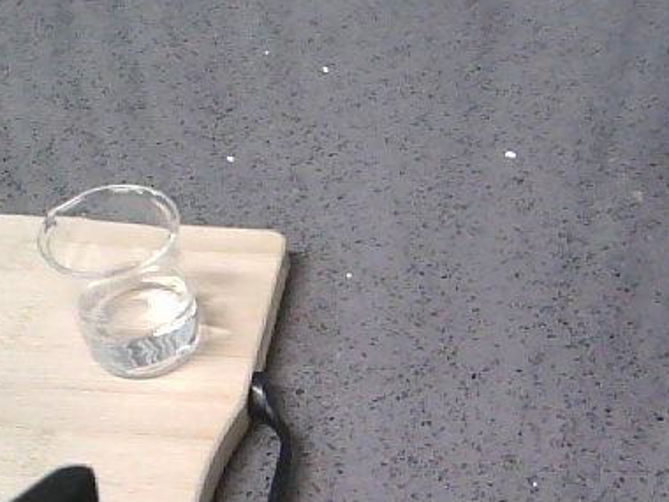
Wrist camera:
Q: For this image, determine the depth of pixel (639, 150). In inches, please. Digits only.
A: 18.2
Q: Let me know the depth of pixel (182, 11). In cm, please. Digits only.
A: 60.1
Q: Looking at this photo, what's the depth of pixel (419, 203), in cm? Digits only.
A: 44.1
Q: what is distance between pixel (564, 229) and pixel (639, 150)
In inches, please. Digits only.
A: 3.2
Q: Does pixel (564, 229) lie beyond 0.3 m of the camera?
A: Yes.
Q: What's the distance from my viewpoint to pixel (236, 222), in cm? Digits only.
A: 43.8
